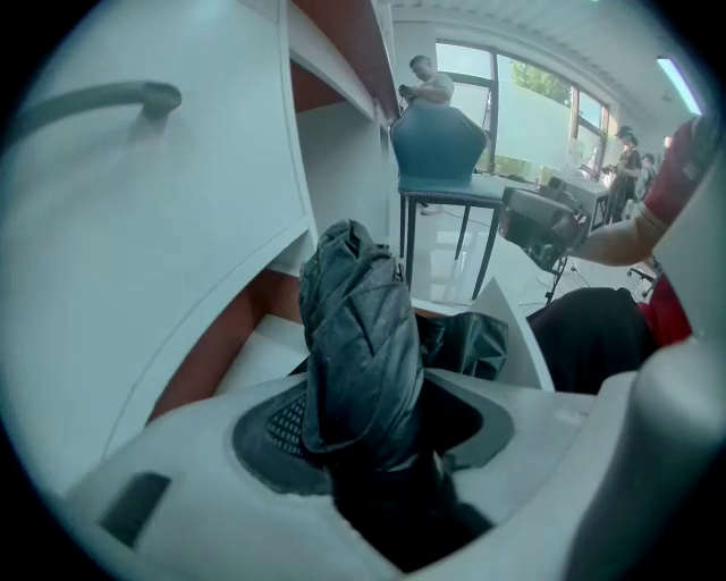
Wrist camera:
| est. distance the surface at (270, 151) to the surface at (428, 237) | 131.7 cm |
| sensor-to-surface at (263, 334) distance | 22.5 cm |
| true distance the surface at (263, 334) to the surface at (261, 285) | 7.2 cm |
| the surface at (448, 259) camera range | 106.4 cm |
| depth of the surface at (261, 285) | 21.4 cm |
